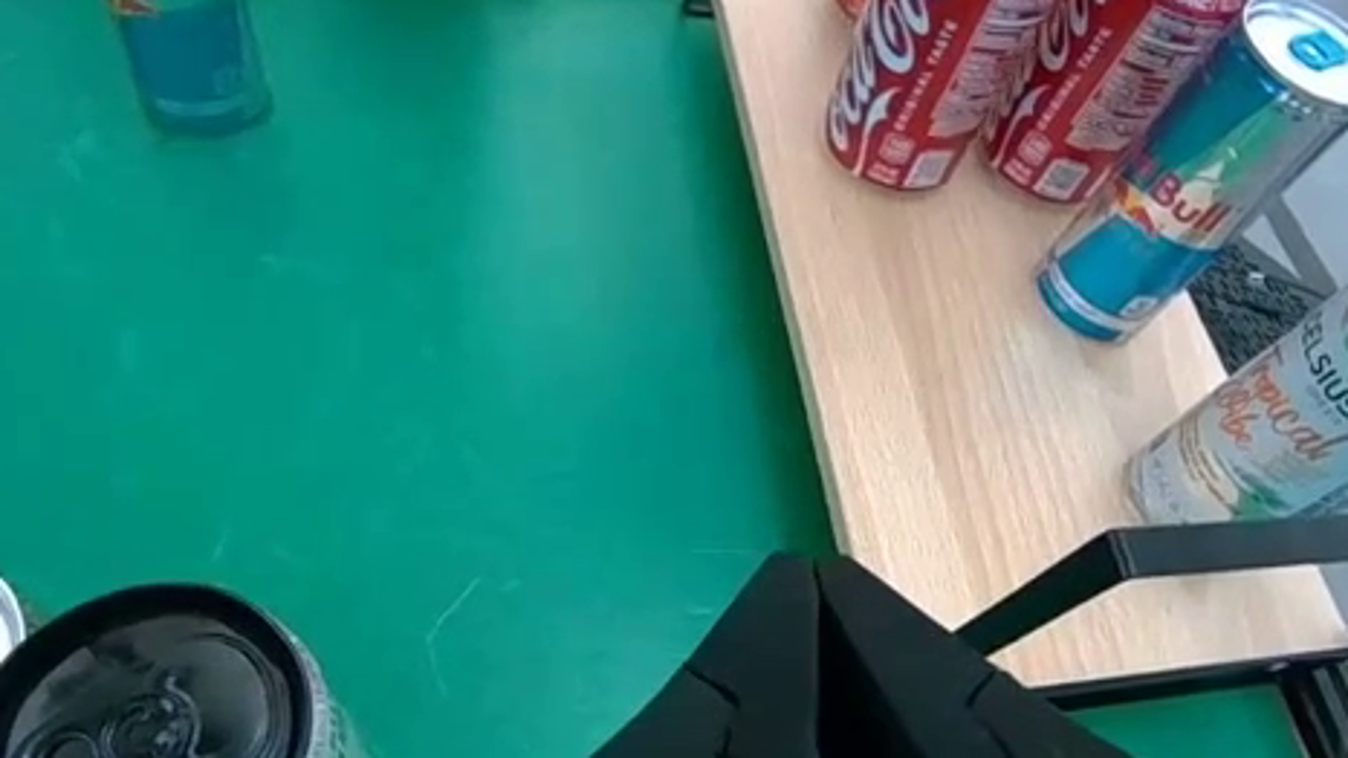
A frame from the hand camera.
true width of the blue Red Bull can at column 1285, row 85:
1.9 inches
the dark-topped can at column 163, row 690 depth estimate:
6.5 inches
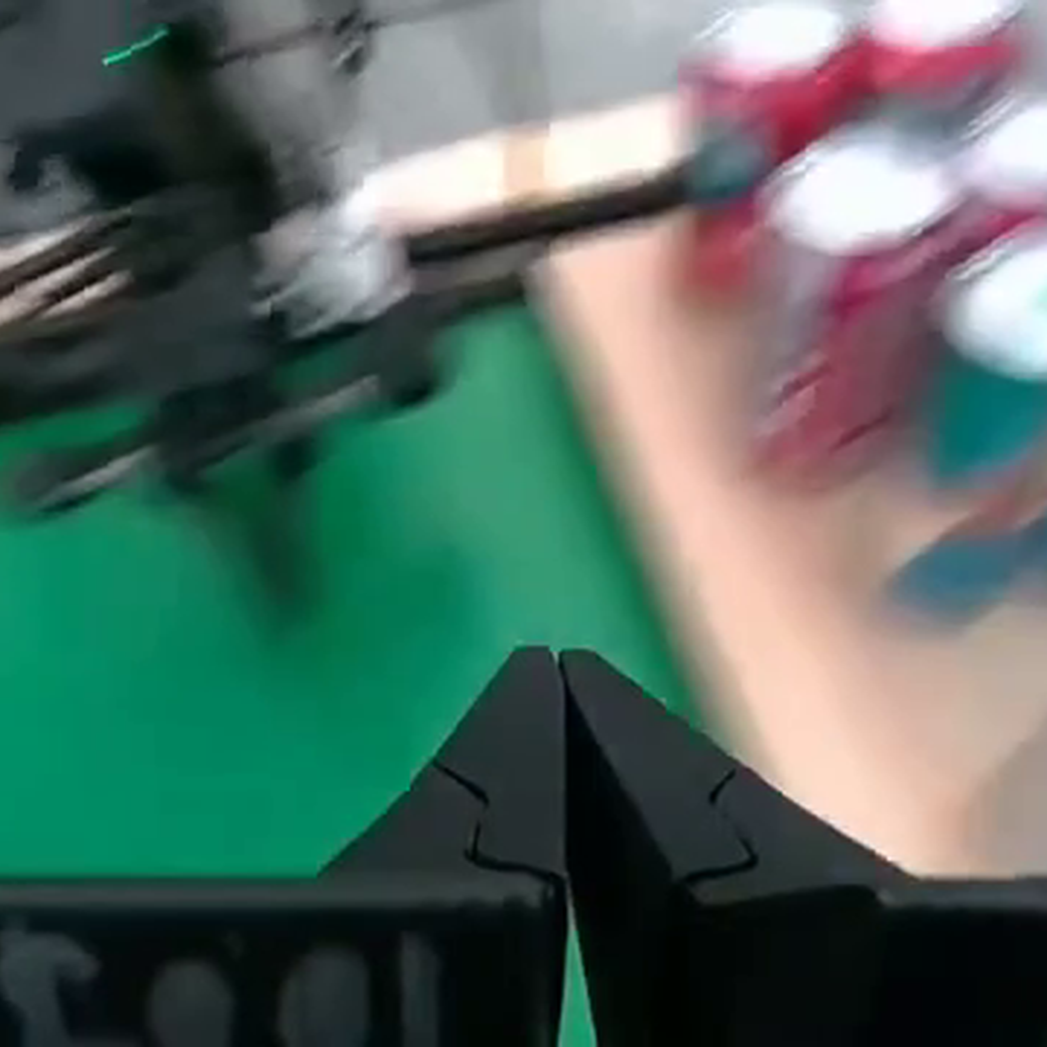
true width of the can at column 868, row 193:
2.1 inches
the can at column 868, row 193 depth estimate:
12.0 inches
